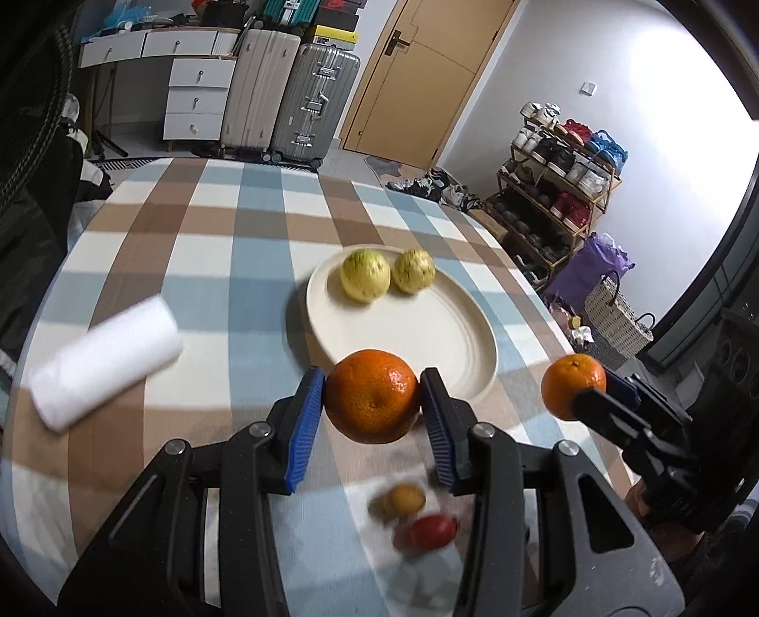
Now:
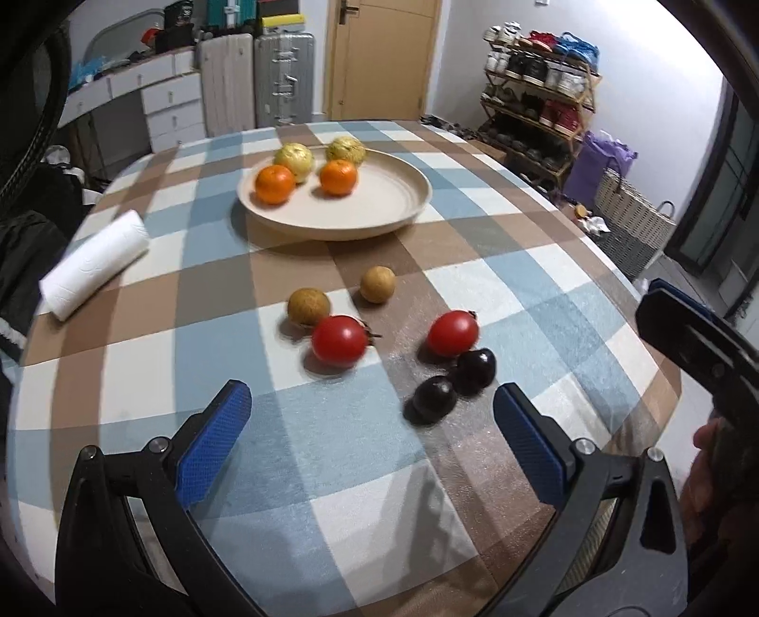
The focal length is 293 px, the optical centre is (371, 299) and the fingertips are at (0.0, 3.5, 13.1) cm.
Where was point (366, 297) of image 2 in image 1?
[442, 483]
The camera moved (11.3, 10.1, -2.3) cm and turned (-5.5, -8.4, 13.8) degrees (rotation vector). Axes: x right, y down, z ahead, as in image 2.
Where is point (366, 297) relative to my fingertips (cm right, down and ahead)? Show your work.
In image 1: (442, 483)
Lens distortion: too large to triangulate
Depth ≈ 20.3 cm
Right of the camera = (x - centre x) × depth / focal length = (366 - 371) × 20.3 / 293 = -0.3 cm
Down from the camera = (y - centre y) × depth / focal length = (297 - 299) × 20.3 / 293 = -0.1 cm
Offset = (right, down, depth) - fingertips = (-0.3, -0.1, 20.3) - (0.0, 3.5, 13.1) = (-0.3, -3.6, 7.2) cm
Would closing now pinch that exact spot? no
